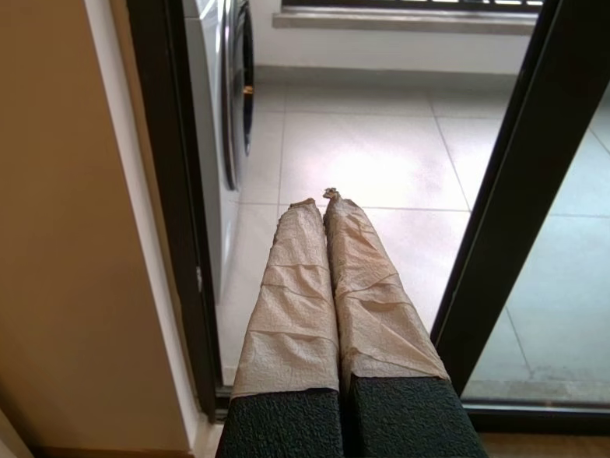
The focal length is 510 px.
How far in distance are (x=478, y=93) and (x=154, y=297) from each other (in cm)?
179.1

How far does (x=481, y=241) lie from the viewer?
2.278 ft

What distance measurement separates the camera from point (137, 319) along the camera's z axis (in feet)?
2.015

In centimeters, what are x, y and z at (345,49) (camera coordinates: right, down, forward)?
(15.4, -70.5, 202.8)

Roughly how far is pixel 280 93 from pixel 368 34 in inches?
15.78

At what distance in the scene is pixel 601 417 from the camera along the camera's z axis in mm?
1015

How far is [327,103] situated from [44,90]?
1.634 metres

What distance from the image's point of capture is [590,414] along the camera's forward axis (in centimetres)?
101.6

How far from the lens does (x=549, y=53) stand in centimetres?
52.5

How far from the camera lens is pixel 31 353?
665 mm

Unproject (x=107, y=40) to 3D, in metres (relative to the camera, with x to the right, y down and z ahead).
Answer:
(-0.170, -0.162, 0.431)

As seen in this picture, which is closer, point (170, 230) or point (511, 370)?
point (170, 230)

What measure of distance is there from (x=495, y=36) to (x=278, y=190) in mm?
1070

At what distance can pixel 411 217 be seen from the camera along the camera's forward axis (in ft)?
4.899

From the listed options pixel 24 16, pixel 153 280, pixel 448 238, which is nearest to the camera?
pixel 24 16

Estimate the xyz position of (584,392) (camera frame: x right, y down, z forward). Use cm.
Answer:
(56.9, 33.5, 106.2)

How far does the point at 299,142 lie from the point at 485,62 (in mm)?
833

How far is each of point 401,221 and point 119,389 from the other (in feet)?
3.163

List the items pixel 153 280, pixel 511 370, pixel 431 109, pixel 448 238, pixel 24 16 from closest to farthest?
pixel 24 16, pixel 153 280, pixel 511 370, pixel 448 238, pixel 431 109

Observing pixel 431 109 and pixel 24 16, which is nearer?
pixel 24 16

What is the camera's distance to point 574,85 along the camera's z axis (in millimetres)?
548

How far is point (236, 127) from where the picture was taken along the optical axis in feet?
3.569
